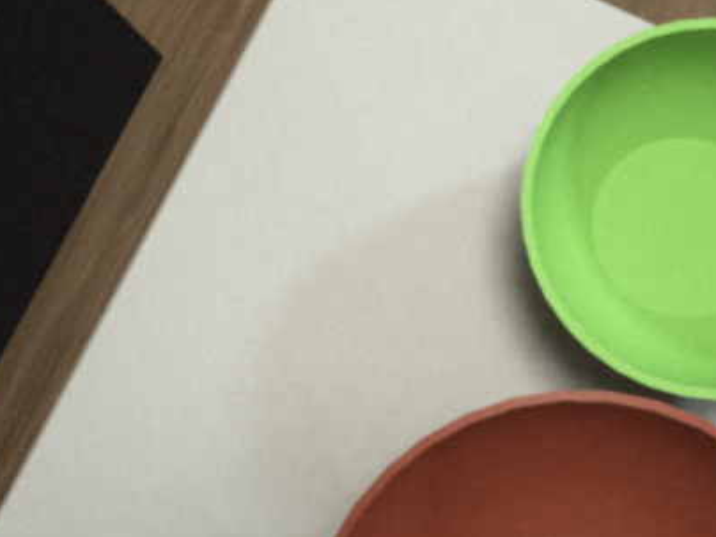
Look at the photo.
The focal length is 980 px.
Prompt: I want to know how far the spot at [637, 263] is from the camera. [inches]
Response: Approximately 12.9 in.

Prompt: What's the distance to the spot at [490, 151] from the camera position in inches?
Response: Close to 13.4 in.

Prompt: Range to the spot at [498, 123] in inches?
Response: Roughly 13.5 in.

